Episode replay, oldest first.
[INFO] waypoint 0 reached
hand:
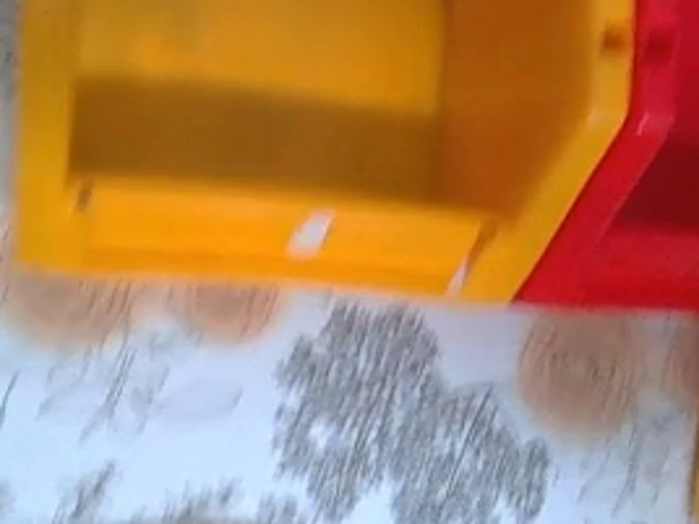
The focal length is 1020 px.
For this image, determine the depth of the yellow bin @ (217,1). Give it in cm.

About 26.2 centimetres.

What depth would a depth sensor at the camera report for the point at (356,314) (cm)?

About 27.5 centimetres.

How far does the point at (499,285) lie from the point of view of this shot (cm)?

About 25.3 centimetres.

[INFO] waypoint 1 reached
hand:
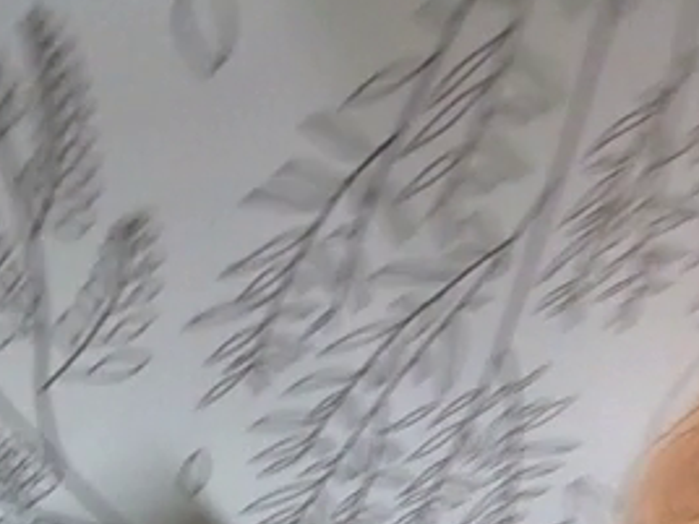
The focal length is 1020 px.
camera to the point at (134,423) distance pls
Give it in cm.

About 9.4 centimetres.

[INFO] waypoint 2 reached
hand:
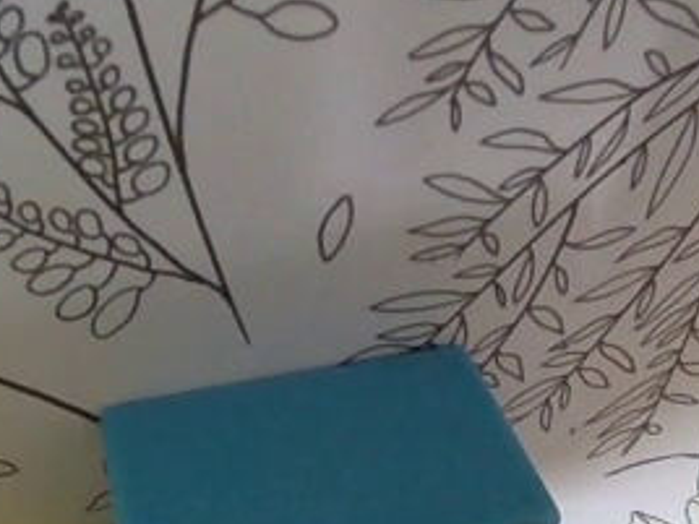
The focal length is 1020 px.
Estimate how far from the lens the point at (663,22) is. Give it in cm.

About 7.5 centimetres.

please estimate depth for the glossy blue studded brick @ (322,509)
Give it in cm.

About 7.4 centimetres.

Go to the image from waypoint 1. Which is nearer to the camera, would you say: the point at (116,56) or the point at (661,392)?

The point at (116,56).

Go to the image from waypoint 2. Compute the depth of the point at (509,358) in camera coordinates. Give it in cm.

About 9.2 centimetres.

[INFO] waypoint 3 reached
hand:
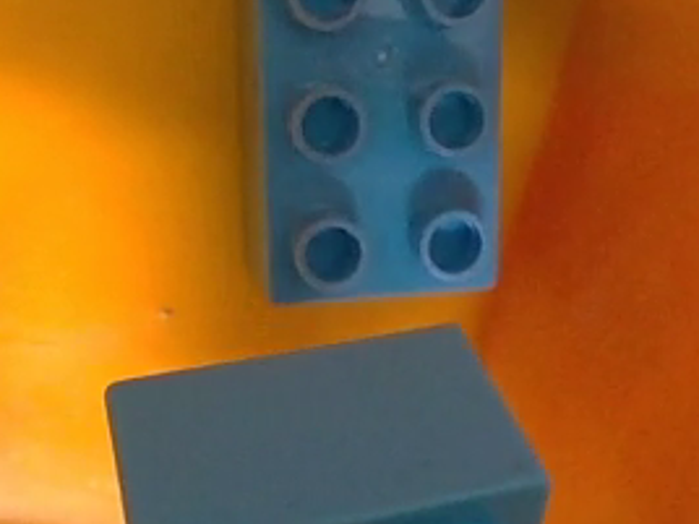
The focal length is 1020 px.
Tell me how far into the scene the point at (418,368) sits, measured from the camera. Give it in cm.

About 8.3 centimetres.

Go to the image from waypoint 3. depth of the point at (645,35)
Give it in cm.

About 13.8 centimetres.

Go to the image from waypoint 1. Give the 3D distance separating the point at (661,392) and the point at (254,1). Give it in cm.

About 7.7 centimetres.

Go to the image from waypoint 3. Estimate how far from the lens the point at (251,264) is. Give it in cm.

About 14.6 centimetres.

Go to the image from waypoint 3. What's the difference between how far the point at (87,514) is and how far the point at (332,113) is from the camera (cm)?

About 2.6 centimetres.

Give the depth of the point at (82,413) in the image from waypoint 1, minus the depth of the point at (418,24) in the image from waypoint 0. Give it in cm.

-18.8 centimetres.

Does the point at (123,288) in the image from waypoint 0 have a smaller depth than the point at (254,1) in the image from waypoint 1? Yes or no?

No.

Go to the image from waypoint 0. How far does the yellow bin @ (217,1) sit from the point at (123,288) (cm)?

About 7.8 centimetres.

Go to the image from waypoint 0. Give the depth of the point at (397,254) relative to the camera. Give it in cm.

About 24.2 centimetres.

